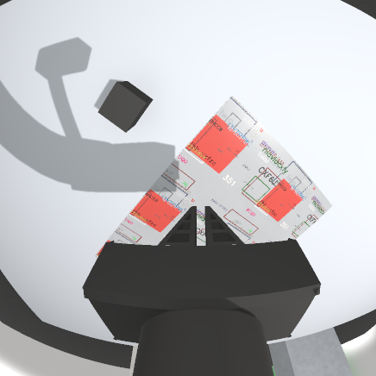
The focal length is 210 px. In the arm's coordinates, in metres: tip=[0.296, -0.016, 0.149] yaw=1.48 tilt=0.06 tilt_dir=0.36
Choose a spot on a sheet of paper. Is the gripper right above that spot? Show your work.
Sheet of paper: at (229, 184)
Going straight down, the gripper lands at: (198, 177)
Offset right in the image ≈ 0.036 m
Offset up in the image ≈ -0.010 m
Image right, in the arm's axes = (cos(yaw), sin(yaw)) = (cos(1.48), sin(1.48)) = (0.091, 0.996)
Image up, in the arm's axes = (-sin(yaw), cos(yaw)) = (-0.996, 0.091)
Move = offset right × image right + offset up × image up = 0.036 × (0.091, 0.996) + (-0.010) × (-0.996, 0.091) = (0.013, 0.035) m
Target = tip + move = (0.296, -0.016) + (0.013, 0.035) = (0.309, 0.019) m
Length of the move = √(0.013² + 0.035²) = 0.037 m
Lined up (within 0.02 m)? 0.037 ≥ 0.02, so no
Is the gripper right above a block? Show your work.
Block: at (124, 105)
Going straight down, the gripper lands at: (198, 177)
Offset right in the image ≈ -0.062 m
Offset up in the image ≈ 0.084 m
Image right, in the arm's axes = (cos(yaw), sin(yaw)) = (cos(1.48), sin(1.48)) = (0.091, 0.996)
Image up, in the arm's axes = (-sin(yaw), cos(yaw)) = (-0.996, 0.091)
Move = offset right × image right + offset up × image up = -0.062 × (0.091, 0.996) + 0.084 × (-0.996, 0.091) = (-0.089, -0.054) m
Target = tip + move = (0.296, -0.016) + (-0.089, -0.054) = (0.207, -0.070) m
Length of the move = √((-0.089)² + (-0.054)²) = 0.104 m
Lined up (within 0.02 m)? 0.104 ≥ 0.02, so no
